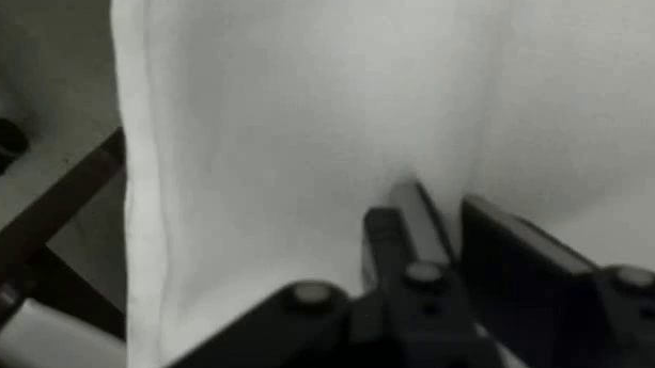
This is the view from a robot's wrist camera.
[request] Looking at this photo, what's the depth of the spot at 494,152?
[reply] It's 17.5 cm away.
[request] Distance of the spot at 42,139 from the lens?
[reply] 125.5 cm or so.
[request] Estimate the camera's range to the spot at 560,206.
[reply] It's 18.0 cm away.
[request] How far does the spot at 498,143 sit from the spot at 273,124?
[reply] About 5.0 cm, straight-line.
